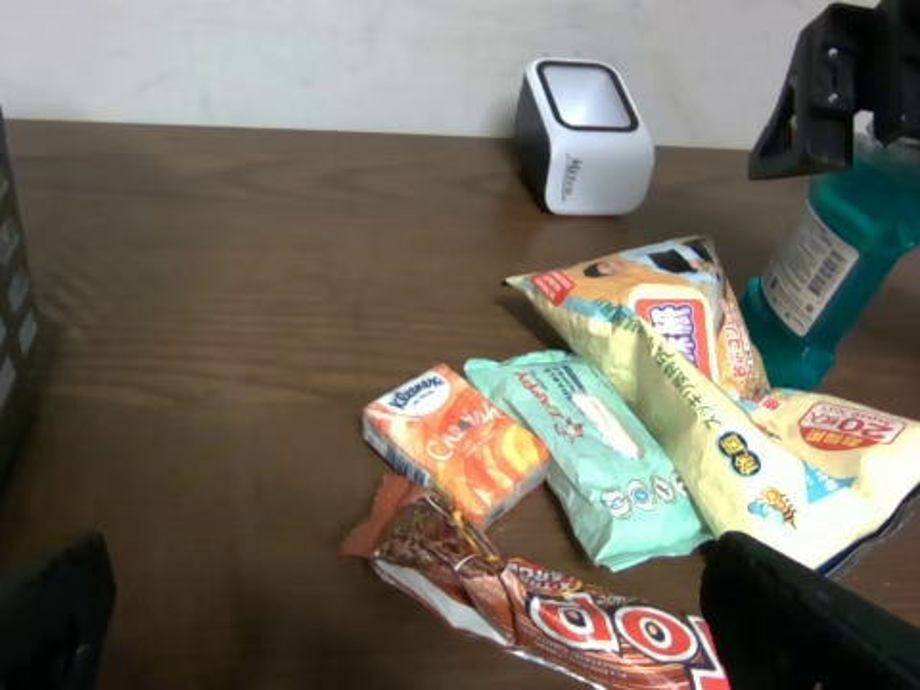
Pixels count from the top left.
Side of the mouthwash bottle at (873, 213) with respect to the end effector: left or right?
right
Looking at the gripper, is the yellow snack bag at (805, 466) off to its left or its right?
right
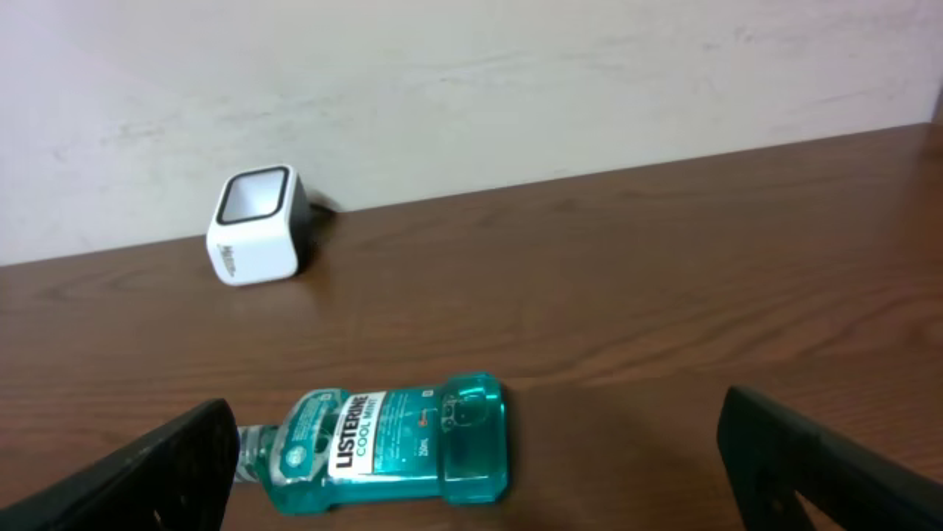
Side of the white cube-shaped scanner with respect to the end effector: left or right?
left
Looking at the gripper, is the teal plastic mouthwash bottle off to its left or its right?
left
